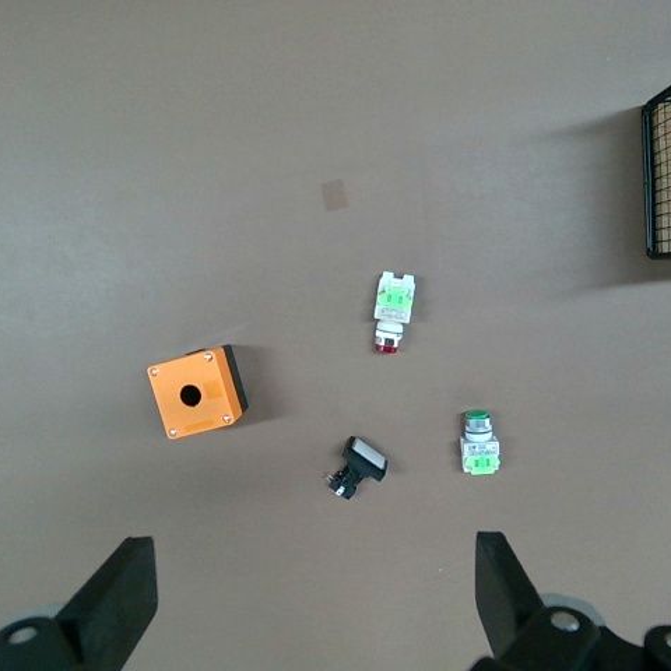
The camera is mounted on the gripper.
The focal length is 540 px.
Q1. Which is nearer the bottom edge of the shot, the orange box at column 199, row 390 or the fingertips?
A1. the fingertips

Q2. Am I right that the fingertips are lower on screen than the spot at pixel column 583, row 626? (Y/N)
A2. N

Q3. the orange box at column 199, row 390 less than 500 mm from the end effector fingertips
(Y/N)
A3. Y

